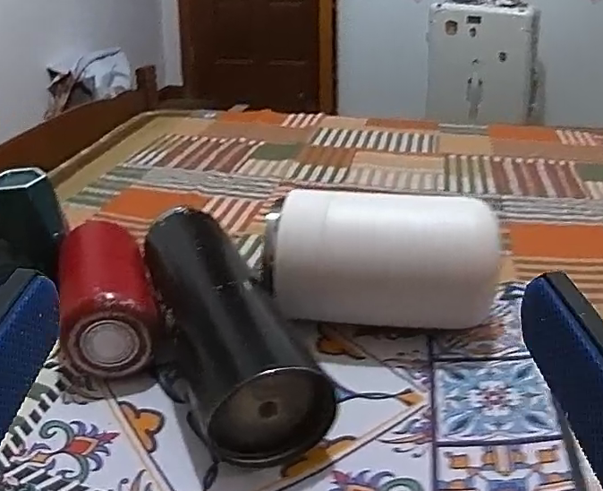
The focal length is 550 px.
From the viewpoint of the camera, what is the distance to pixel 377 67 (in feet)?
6.91

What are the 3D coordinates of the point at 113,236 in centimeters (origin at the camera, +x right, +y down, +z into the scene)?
(-12.3, -0.3, 34.9)

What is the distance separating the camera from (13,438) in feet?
0.83

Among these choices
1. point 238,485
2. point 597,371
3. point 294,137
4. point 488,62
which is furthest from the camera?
point 488,62

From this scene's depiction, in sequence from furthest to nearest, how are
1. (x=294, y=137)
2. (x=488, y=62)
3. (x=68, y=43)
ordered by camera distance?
(x=68, y=43) > (x=488, y=62) > (x=294, y=137)

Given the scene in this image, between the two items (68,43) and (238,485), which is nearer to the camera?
(238,485)

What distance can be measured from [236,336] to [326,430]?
0.06 meters

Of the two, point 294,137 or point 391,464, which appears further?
point 294,137

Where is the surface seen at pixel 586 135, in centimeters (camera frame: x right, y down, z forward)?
(71.0, -24.1, 122.8)

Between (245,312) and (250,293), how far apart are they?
0.02 meters

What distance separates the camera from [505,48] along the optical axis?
5.240 feet

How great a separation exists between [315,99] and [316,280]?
2.60 metres

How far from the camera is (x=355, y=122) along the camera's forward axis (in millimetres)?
1344

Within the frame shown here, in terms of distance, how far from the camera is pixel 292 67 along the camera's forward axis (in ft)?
8.99

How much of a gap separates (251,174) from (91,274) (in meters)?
0.78

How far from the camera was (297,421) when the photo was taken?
253 mm

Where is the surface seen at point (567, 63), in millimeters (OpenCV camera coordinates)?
(1060, -669, 1915)

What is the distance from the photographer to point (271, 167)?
43.04 inches

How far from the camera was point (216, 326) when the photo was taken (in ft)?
0.84

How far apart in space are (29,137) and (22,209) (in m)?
0.74

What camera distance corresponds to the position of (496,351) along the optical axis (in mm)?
318

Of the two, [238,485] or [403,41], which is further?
[403,41]

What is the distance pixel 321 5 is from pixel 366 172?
4.030 feet
